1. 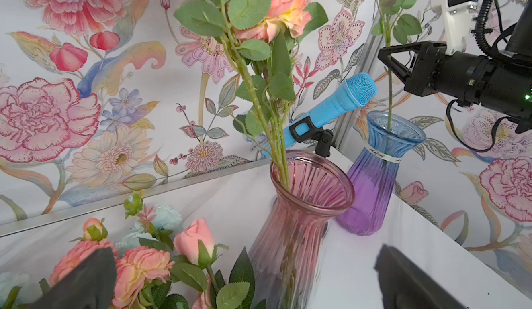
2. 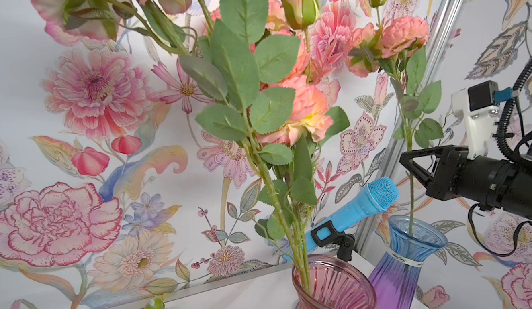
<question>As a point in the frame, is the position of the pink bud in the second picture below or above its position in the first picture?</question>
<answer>below</answer>
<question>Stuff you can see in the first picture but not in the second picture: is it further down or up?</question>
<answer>down</answer>
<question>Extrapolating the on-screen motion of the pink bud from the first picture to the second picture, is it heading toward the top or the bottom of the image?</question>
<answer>the bottom</answer>
